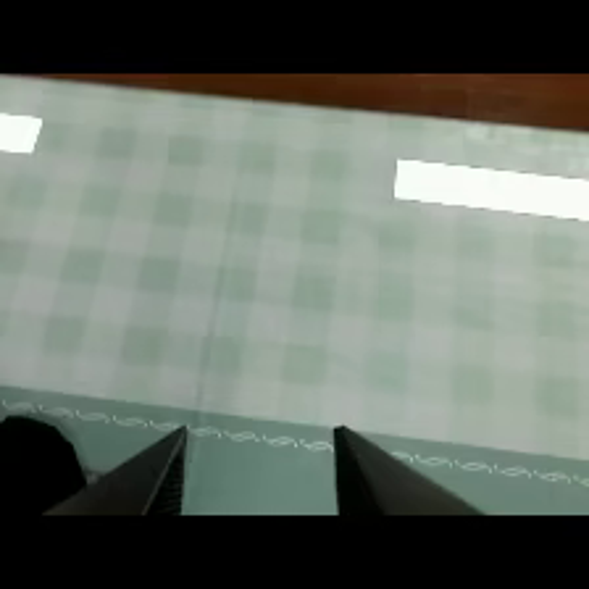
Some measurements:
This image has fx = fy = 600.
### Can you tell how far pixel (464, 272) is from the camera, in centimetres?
Looks like 61.5 centimetres.

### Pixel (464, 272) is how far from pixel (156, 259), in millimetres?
About 317 millimetres apart.

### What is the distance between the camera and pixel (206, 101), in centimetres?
About 70.0 centimetres.

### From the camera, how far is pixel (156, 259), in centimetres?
Roughly 63.1 centimetres.

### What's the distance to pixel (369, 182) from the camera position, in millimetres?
656 millimetres or so.

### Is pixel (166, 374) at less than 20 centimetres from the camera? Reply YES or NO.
NO

